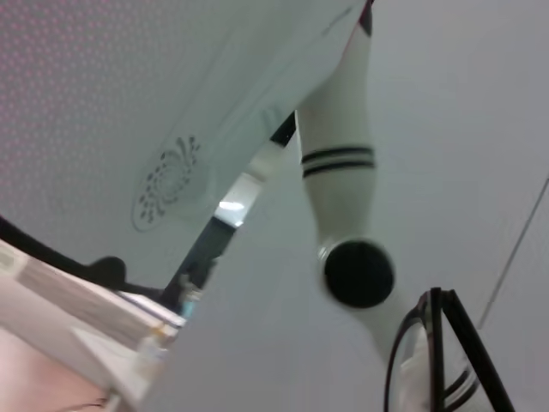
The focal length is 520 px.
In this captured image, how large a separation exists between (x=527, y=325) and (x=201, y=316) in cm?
44.4

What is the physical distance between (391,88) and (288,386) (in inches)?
17.54

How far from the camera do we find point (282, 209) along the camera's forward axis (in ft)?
2.461

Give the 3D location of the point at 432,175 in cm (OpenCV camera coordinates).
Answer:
(21.6, -4.5, 73.8)

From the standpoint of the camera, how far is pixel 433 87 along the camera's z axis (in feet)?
2.499

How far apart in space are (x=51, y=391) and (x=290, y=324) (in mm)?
2794

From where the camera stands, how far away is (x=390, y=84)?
0.763 m

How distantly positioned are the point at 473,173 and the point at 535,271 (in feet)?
0.514

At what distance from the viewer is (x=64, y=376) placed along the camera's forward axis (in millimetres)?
3067

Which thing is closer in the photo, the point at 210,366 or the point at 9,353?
the point at 210,366

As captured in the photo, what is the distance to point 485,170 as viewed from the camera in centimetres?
73.9

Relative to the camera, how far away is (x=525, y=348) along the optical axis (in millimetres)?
707

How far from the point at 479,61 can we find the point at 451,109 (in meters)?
0.086

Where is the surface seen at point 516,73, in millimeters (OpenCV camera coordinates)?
(344, -195, 764)

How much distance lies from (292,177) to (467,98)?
279mm

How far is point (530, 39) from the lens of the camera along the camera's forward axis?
30.38 inches

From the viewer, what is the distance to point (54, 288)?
307.4cm

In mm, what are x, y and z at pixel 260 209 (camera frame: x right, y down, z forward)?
(-29, 4, 748)

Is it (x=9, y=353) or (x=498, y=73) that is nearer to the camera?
(x=498, y=73)

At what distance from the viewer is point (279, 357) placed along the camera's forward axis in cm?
71.0

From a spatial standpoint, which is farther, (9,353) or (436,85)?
(9,353)
